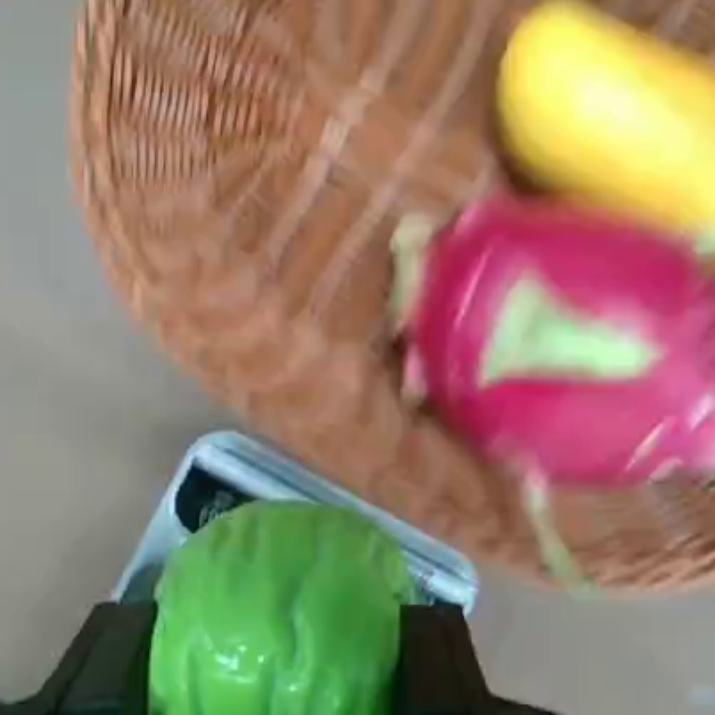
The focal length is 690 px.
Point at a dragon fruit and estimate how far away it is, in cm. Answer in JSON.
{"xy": [573, 342], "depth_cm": 18.9}
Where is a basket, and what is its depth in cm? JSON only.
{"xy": [264, 120], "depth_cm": 30.0}
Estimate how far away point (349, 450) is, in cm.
26.2
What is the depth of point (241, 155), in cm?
30.2
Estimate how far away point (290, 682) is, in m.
0.109
